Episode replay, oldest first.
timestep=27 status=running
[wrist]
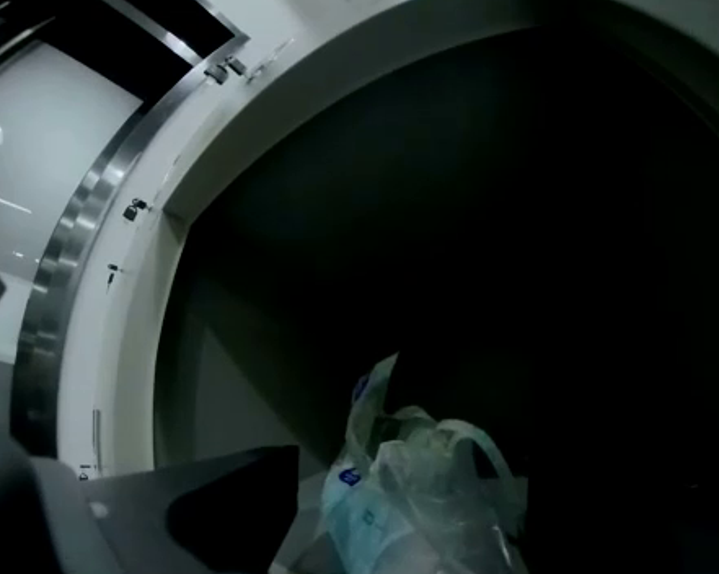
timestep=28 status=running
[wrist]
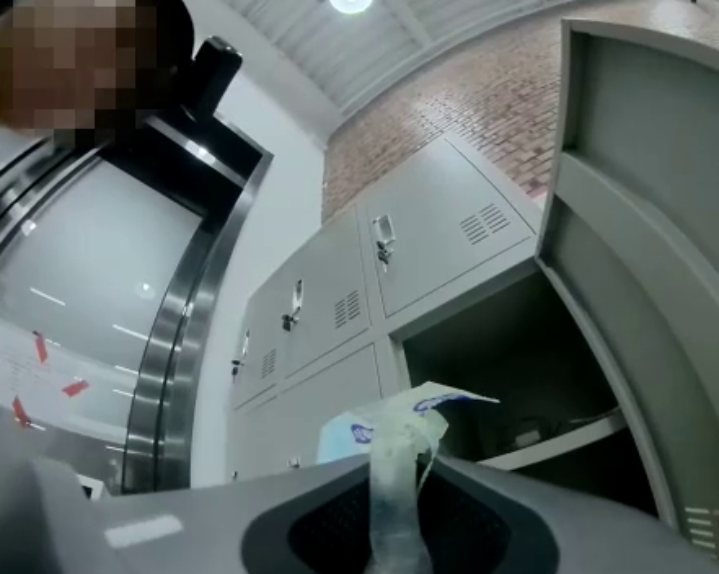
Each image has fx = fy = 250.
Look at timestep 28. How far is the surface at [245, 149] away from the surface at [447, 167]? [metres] I'd say 1.73 metres.
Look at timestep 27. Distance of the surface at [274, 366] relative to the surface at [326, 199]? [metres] That's roughly 0.15 metres.
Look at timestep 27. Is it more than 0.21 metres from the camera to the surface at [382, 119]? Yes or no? No.
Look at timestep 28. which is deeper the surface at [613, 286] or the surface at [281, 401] Farther: the surface at [281, 401]
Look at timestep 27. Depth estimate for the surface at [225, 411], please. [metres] Around 0.16 metres.
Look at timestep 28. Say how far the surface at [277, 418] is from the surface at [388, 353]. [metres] The distance is about 0.31 metres.
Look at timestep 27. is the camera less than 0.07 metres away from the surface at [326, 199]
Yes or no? No.
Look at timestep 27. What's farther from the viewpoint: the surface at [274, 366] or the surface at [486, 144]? The surface at [274, 366] sits farther back.
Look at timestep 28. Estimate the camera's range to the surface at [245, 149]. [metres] 1.69 metres, roughly.
